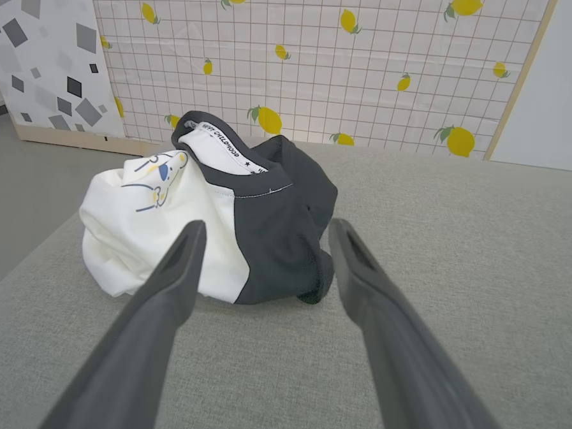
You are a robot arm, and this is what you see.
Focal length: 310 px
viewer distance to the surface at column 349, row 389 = 0.211 metres.
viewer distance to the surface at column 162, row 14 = 0.849 metres.
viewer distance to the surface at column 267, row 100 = 0.961 metres.
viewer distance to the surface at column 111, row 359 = 0.058 metres.
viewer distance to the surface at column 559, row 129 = 1.010 metres.
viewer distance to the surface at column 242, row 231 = 0.229 metres.
